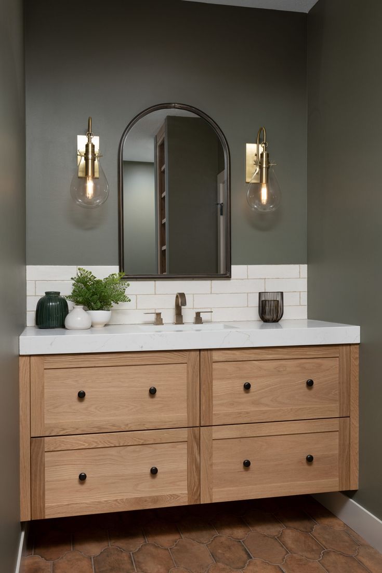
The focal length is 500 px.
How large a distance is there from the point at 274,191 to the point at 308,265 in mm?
474

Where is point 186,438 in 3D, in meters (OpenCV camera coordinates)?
(-0.02, 0.65, 2.12)

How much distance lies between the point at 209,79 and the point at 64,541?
240 centimetres

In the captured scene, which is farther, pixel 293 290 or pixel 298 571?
pixel 293 290

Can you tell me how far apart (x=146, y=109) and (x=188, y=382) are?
1.45m

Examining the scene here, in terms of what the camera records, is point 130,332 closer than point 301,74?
Yes

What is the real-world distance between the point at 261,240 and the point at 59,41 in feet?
4.86

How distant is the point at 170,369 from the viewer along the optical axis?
6.93 ft

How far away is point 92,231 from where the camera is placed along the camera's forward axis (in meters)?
2.59

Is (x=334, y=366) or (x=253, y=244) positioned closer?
(x=334, y=366)

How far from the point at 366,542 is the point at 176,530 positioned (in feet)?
2.74

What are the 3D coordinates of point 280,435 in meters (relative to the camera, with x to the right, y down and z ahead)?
(0.40, 0.66, 2.22)

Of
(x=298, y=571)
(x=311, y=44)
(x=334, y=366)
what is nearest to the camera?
(x=298, y=571)

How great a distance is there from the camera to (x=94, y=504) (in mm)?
2031

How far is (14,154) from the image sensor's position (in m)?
1.92

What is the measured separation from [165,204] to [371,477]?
5.41ft

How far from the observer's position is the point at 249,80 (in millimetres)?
2779

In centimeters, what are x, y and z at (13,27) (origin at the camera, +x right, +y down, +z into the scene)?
(-68, -99, 191)

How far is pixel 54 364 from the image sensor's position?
6.57 feet

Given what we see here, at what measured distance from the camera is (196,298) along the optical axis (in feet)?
8.90

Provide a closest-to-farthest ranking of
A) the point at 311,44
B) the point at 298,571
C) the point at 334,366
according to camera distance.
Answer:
the point at 298,571 < the point at 334,366 < the point at 311,44

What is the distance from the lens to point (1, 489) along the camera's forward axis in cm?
140

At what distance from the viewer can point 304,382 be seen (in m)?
2.26
